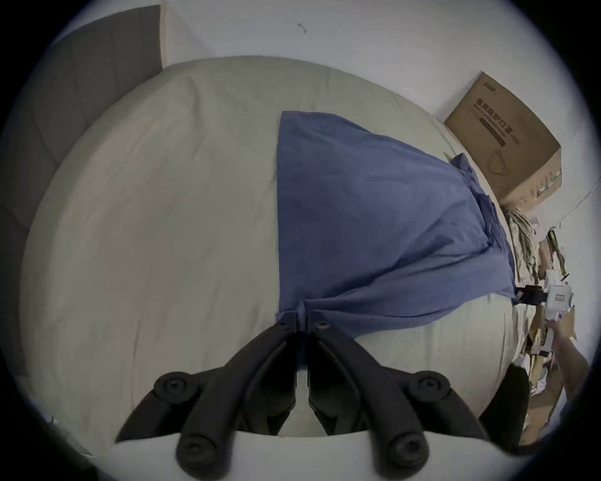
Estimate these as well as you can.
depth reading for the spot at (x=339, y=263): 152mm
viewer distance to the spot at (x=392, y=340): 136mm
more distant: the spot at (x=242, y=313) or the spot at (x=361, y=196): The spot at (x=361, y=196)
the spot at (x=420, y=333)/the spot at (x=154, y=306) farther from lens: The spot at (x=420, y=333)
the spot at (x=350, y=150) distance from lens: 224mm
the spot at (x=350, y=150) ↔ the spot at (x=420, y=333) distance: 246mm
